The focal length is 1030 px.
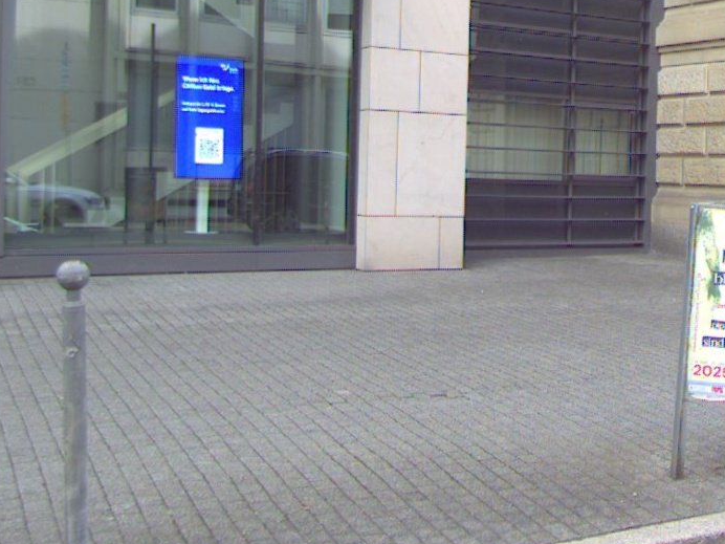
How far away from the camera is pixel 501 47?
1294 centimetres

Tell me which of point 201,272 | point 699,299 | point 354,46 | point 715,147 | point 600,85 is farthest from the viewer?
point 600,85

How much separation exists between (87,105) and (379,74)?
2043 centimetres

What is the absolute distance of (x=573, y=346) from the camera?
7283 millimetres

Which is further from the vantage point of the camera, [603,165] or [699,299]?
[603,165]

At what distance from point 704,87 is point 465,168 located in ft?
10.8

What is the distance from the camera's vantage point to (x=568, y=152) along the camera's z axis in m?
13.6

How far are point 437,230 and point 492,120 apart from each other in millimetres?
2665

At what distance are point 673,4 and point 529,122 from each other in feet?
8.15

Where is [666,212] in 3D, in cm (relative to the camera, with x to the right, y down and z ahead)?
(409, -76, 1345)

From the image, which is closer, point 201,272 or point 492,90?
point 201,272

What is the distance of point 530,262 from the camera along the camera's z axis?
11.8 meters

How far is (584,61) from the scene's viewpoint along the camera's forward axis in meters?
13.5

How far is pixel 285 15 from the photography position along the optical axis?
31.8m

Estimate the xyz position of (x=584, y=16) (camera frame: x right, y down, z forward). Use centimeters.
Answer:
(297, -329, 1336)

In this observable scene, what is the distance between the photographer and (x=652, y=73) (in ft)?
44.6

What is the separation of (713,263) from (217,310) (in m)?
4.71

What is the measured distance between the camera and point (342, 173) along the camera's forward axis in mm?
11676

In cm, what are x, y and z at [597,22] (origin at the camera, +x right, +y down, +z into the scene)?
(317, -322, 1347)

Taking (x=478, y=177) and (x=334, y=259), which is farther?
(x=478, y=177)

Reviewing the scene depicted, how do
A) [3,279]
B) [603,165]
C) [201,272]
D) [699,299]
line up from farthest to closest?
[603,165] → [201,272] → [3,279] → [699,299]

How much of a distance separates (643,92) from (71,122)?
2021 centimetres

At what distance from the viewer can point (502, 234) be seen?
1311cm
